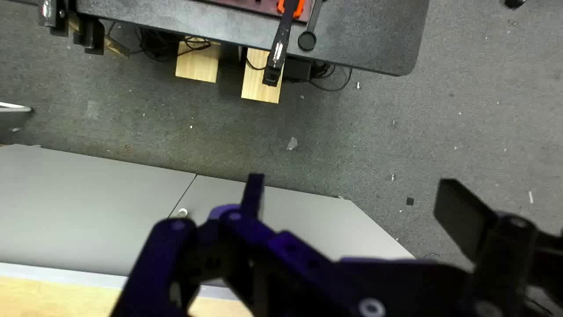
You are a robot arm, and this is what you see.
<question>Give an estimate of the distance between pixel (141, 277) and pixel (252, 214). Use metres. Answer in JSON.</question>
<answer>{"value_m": 0.05}</answer>
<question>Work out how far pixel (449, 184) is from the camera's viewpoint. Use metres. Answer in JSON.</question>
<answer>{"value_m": 0.15}</answer>
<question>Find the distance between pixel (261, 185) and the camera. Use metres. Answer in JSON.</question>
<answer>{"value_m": 0.14}</answer>
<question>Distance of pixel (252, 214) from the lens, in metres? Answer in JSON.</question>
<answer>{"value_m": 0.12}</answer>
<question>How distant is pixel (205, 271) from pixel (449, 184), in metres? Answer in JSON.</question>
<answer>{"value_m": 0.11}</answer>
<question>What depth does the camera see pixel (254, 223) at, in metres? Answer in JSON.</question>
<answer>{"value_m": 0.11}</answer>
